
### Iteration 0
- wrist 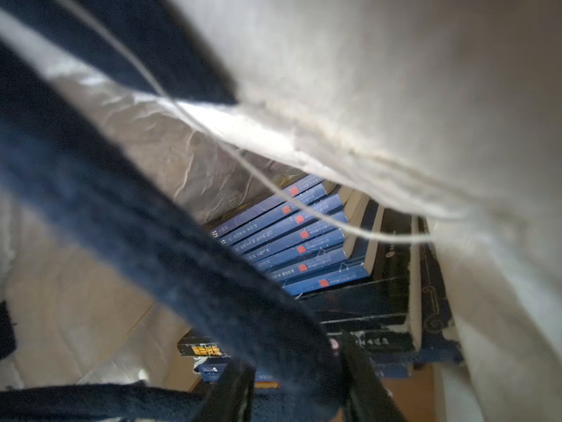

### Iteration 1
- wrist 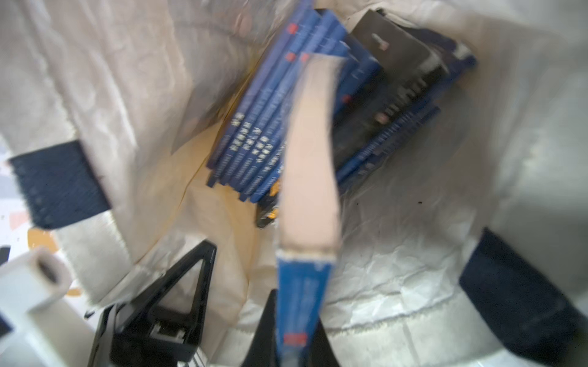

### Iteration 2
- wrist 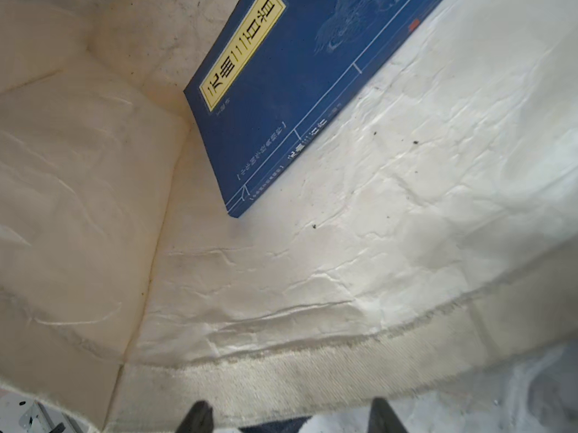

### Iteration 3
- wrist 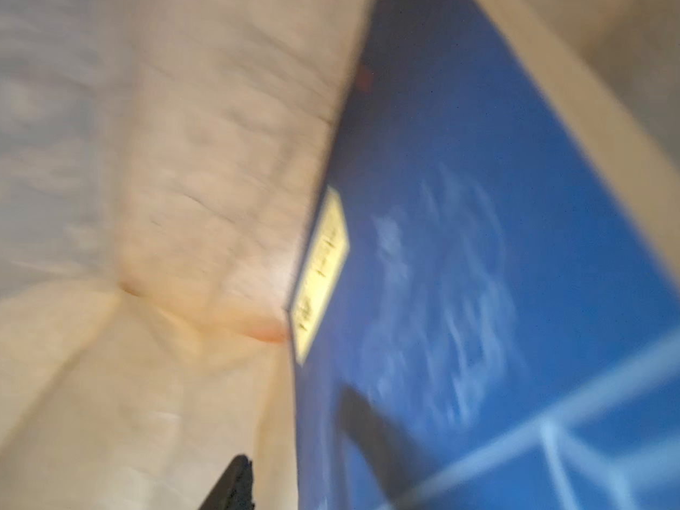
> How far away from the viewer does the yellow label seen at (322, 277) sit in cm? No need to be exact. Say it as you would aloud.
Fourteen centimetres.
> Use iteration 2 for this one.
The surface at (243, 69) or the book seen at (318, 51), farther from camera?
The surface at (243, 69).
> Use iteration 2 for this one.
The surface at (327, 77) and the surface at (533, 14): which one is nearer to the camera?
The surface at (533, 14).
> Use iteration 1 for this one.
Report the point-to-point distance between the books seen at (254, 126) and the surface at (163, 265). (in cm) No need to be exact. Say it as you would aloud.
Thirteen centimetres.
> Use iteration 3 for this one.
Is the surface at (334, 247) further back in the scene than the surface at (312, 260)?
Nope.
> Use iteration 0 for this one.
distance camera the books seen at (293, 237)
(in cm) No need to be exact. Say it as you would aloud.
Eighteen centimetres.
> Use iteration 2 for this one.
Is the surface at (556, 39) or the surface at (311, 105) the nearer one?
The surface at (556, 39).
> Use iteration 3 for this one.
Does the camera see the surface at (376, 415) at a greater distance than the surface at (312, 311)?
Nope.
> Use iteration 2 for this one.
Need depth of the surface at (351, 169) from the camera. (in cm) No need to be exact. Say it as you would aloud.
Eighteen centimetres.
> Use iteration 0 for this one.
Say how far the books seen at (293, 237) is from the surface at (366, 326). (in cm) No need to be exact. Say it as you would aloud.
Eight centimetres.
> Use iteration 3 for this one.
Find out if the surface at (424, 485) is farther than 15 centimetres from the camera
Nope.
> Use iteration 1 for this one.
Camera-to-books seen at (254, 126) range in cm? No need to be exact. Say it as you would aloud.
Eighteen centimetres.
